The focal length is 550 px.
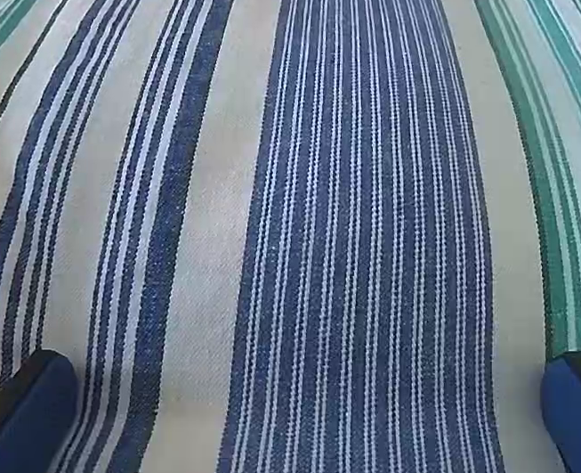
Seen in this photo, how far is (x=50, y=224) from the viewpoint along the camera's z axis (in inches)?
4.45

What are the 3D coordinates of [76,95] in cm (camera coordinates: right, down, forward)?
(-5.7, -3.7, 13.4)

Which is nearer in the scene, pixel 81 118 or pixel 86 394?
pixel 86 394

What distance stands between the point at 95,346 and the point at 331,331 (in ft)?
0.15

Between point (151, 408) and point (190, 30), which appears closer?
point (151, 408)

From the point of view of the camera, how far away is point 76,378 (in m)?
0.10

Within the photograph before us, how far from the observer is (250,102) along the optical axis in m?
0.13

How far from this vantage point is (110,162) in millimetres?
122

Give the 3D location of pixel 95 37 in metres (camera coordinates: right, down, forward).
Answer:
(-0.059, -0.058, 0.149)

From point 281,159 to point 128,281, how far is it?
0.04 m

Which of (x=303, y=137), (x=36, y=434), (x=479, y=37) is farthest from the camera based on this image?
(x=479, y=37)

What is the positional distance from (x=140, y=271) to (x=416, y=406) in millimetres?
59

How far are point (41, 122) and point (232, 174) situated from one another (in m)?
0.06

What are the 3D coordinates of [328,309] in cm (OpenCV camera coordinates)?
(0.7, 1.4, 10.1)

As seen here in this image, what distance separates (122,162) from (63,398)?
5.6 cm

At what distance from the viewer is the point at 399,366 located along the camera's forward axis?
0.10 m

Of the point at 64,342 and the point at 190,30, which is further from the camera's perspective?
the point at 190,30

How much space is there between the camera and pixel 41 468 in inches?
3.18

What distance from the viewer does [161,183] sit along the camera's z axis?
11.8cm

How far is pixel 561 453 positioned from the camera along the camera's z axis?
0.273 ft

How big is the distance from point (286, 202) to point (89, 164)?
0.05 meters

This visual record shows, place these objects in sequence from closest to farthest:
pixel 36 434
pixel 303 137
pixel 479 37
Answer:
pixel 36 434, pixel 303 137, pixel 479 37

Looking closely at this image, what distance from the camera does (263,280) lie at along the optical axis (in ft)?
0.34
